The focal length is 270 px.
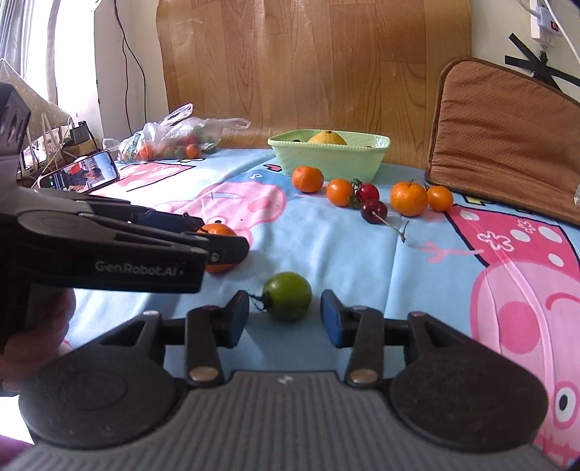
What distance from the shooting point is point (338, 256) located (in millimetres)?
214

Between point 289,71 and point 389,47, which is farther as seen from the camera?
point 289,71

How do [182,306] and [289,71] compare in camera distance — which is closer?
[182,306]

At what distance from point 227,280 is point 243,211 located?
9.9 centimetres

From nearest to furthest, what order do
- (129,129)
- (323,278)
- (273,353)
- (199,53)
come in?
(273,353), (323,278), (199,53), (129,129)

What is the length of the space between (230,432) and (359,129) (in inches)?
19.62

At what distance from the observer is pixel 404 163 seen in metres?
0.440

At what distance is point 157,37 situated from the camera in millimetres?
528

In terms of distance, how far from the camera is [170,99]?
1.989ft

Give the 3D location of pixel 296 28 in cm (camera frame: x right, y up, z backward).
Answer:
(1.8, 40.3, -40.8)

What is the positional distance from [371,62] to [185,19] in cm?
47.4

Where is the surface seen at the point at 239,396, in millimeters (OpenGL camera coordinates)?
(-11, -35, -51)

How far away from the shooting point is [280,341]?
0.136 meters

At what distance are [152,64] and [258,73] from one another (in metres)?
0.367

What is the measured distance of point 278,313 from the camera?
13.0 centimetres

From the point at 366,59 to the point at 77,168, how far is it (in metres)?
0.547

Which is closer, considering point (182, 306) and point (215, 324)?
point (215, 324)

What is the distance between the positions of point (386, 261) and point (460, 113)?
0.363 metres

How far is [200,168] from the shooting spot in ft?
1.353

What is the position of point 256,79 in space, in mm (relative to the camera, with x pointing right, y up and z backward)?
(-67, 332, -500)

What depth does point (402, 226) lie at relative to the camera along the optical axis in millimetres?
244

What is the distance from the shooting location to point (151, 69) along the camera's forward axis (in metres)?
0.591

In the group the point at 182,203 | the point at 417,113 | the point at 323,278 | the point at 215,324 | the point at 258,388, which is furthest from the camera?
the point at 417,113
